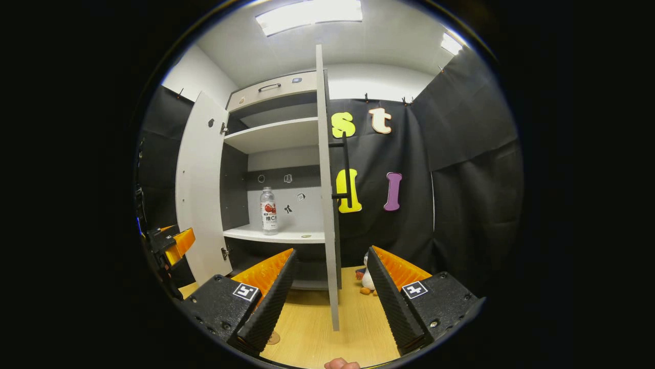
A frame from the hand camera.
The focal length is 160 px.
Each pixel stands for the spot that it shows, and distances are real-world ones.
dist the point at column 315, row 132 to the point at column 285, row 114: 0.240m
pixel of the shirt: not in frame
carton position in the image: not visible
the point at column 416, row 222 z distance from camera: 0.956m
